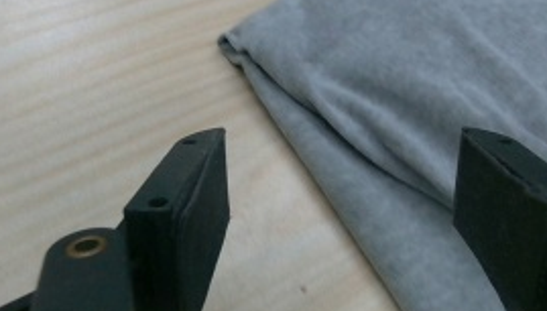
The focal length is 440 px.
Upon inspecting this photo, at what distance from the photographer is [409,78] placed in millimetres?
163

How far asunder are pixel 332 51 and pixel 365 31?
0.65 inches

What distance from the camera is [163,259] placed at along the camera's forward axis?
74 mm

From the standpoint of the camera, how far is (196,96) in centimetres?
18.0

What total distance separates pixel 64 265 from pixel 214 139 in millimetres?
40

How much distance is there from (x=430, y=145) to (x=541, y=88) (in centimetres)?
5.4

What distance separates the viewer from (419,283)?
14.5 centimetres

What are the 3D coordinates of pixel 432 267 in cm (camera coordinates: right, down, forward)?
(5.4, 3.8, 14.9)

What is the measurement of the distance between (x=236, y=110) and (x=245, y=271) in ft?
0.21

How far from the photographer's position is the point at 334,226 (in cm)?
15.9

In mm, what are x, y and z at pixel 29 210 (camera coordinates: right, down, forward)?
(-78, 17, 149)

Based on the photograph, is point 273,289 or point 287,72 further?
point 287,72

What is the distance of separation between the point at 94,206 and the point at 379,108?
0.11 m

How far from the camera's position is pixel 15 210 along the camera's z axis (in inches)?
5.83

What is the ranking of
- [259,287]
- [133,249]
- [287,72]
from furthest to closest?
[287,72] → [259,287] → [133,249]

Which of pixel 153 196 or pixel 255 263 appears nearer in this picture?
pixel 153 196

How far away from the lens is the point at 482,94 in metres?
0.16

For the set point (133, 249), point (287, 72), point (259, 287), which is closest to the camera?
point (133, 249)

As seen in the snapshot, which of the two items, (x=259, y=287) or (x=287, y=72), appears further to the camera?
(x=287, y=72)

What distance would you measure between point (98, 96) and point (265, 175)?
0.07m

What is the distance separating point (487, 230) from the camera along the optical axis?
85 mm

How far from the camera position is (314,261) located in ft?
0.50

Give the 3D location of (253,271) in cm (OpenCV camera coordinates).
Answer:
(-0.6, 3.8, 14.7)
